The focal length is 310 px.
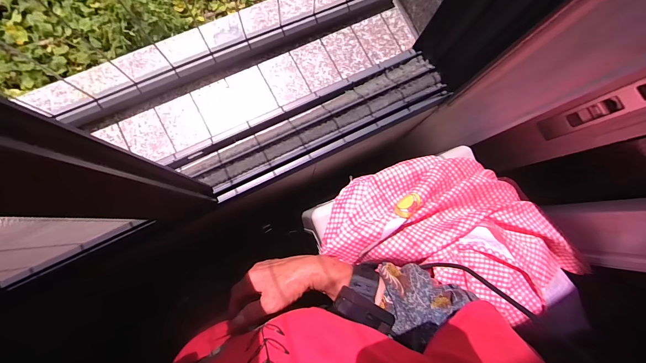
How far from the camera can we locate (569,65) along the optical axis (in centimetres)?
32.9

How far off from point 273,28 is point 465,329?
0.482m

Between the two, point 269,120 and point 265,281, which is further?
point 269,120

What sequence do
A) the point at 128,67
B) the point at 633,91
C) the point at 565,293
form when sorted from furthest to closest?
the point at 128,67 > the point at 565,293 > the point at 633,91

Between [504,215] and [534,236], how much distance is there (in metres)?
0.049

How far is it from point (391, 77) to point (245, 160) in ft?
0.879

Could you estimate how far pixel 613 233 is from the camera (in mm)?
409

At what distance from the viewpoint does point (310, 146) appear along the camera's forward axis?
0.465m

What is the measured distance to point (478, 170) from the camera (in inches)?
17.79

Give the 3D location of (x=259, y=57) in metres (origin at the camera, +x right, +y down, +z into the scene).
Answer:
(-0.105, -0.204, 0.506)

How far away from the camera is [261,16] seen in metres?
0.530

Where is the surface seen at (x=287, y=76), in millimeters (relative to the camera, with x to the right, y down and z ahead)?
(-58, -175, 514)

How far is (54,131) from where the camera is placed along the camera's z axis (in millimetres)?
161

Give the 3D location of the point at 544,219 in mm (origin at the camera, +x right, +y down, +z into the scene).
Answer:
(307, 53, 426)

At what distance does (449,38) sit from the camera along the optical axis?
44.8cm

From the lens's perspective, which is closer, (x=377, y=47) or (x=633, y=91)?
(x=633, y=91)

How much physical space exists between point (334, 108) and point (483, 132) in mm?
235

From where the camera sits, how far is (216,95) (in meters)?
0.502

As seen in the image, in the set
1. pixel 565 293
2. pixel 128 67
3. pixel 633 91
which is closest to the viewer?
pixel 633 91

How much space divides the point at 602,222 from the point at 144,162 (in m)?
0.557

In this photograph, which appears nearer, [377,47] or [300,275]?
[300,275]

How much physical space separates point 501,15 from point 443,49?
0.109 meters

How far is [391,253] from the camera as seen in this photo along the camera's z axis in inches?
16.18
